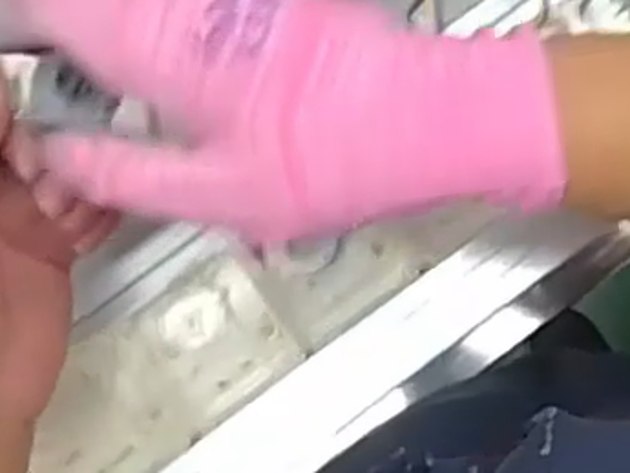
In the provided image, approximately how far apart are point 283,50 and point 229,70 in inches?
0.62

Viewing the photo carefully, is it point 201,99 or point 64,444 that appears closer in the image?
point 201,99

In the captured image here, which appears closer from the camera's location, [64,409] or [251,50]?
[251,50]

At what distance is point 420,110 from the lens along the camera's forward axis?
293 mm

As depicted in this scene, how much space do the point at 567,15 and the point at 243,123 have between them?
178mm

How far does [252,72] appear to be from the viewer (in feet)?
0.94

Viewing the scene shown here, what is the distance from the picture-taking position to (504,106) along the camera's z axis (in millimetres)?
294

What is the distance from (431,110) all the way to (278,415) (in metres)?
0.22

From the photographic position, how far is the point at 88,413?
0.42 meters

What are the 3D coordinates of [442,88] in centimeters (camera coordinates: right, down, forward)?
(3.4, -4.0, 29.4)

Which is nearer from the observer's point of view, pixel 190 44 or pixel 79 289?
pixel 190 44

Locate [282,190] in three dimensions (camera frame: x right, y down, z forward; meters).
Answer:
(-0.008, -0.012, 0.293)

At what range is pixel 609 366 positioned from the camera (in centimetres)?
52.2

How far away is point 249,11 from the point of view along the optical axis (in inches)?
11.54

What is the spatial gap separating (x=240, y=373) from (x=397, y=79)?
15.9 cm

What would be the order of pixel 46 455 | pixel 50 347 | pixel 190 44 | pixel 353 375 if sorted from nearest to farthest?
pixel 190 44
pixel 50 347
pixel 46 455
pixel 353 375

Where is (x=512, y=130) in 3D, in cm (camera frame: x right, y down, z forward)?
(5.3, -2.9, 29.5)

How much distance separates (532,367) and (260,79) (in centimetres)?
28.5

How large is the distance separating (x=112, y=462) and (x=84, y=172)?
151 millimetres

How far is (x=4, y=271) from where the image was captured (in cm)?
34.1

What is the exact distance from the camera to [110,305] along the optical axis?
42.2cm

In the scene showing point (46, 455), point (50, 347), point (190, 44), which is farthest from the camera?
point (46, 455)

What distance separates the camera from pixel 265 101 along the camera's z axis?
11.26 inches
